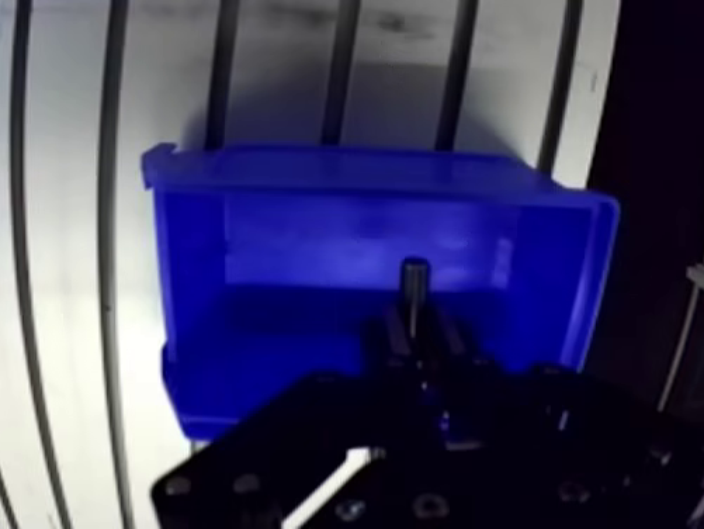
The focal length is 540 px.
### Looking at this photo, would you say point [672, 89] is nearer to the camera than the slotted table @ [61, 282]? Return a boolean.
false

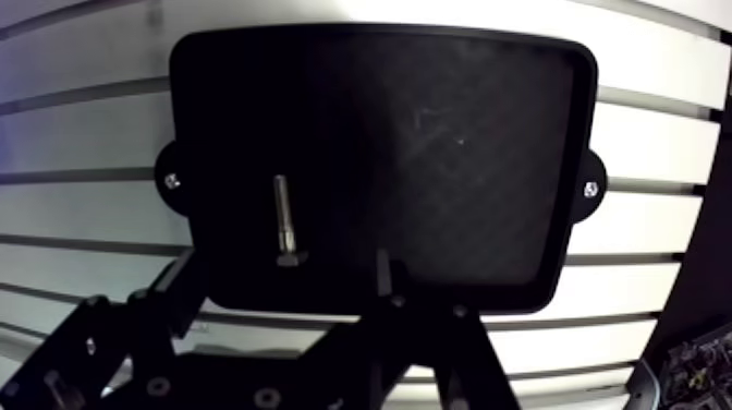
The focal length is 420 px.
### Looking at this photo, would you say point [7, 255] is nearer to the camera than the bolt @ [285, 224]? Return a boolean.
false

